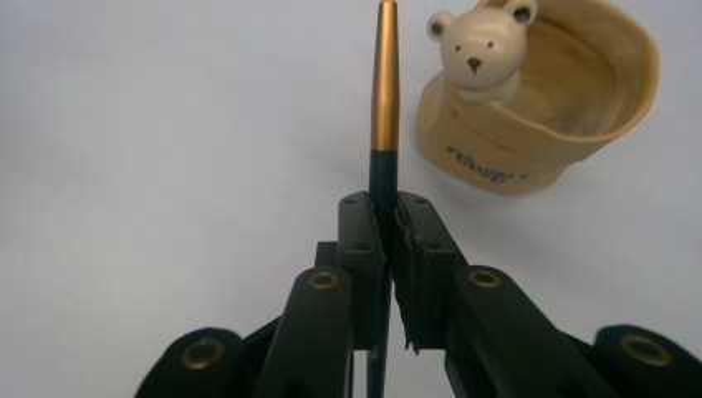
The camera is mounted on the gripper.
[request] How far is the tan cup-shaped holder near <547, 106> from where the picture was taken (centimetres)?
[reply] 20.0
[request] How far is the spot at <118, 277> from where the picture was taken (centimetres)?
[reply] 20.4
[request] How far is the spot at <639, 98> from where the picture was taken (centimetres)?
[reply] 13.8
